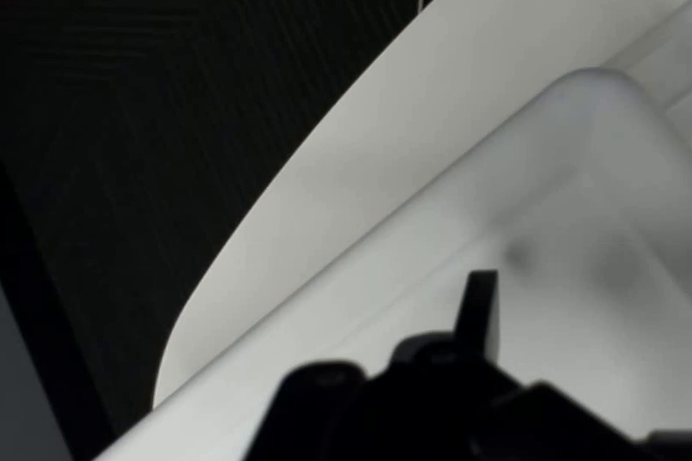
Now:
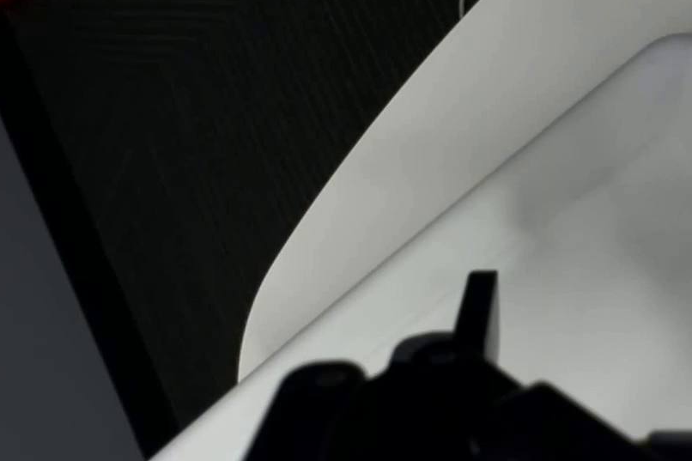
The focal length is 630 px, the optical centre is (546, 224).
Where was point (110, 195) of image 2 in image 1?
[54, 215]
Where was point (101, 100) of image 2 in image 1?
[47, 116]
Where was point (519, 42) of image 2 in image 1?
[439, 79]
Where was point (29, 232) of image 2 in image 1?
out of view
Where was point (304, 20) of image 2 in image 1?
[259, 38]
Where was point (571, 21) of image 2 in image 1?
[491, 59]
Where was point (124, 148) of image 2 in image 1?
[70, 167]
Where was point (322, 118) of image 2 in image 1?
[277, 137]
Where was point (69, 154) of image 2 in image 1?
[12, 172]
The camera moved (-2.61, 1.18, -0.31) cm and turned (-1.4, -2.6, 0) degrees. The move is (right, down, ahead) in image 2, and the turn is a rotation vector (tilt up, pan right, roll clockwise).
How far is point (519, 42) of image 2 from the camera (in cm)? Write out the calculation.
Same point in image 1: (439, 79)
Lens distortion: small
Without the rotation = (439, 79) rotated by (1.4, 2.6, 0) degrees = (468, 64)
Disparity in x = 468 - 519 = -51 px
Pixels from centre = 468 - 546 = -78 px
Depth = (focal length × move right - pixels from centre × move ahead) / disparity = (630 × (-2.61) - (-78) × (-0.31)) / (-51) = (-1644.3 - 24.18) / (-51) = -1668.48 / (-51) = 32.7 cm
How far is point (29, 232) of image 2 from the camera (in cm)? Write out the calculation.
Same point in image 1: out of view, so can't triangulate
Estimated depth ≈ 149.8 cm
